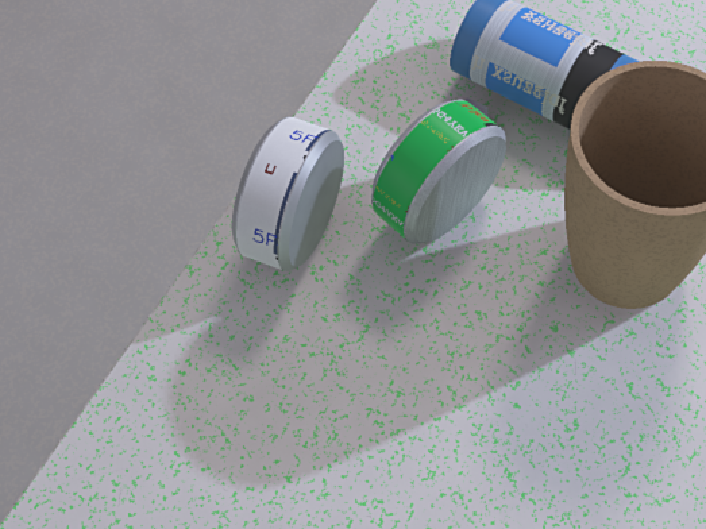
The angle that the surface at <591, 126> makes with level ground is 88 degrees.
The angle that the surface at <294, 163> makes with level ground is 4 degrees.
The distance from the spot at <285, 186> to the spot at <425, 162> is 3 inches.
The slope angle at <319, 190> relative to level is 90 degrees.
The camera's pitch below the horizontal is 62 degrees.
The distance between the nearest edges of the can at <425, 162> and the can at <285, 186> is 1 inch.
